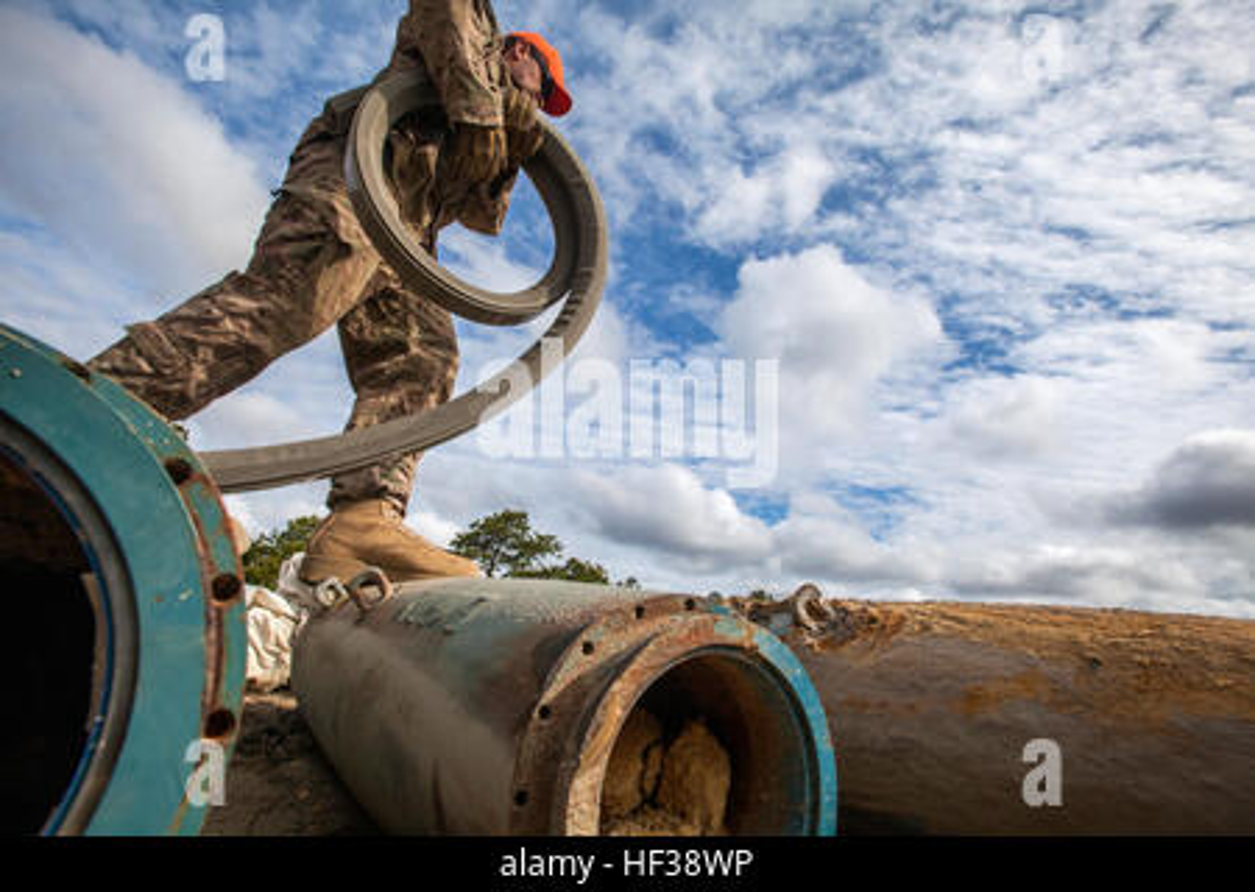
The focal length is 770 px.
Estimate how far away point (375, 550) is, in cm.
135.9
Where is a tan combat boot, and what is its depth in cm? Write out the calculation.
Location: (375, 547)
Opposite edges: (310, 539), (478, 567)
Span in pixels = sqrt((478 - 310)**2 + (567 - 539)**2) = 170 px
Physical span ~ 30.5 cm
Depth = focal length * physical span / span in pixels = 770 * 30.5 / 170 = 138.1 cm
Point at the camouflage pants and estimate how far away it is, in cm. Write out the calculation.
Location: (297, 310)
Opposite edges: (90, 360), (450, 319)
Span in pixels = sqrt((450 - 90)**2 + (360 - 319)**2) = 362 px
Physical span ~ 60.8 cm
Depth = focal length * physical span / span in pixels = 770 * 60.8 / 362 = 129.3 cm
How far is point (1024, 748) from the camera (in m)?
0.78
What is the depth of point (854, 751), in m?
0.86
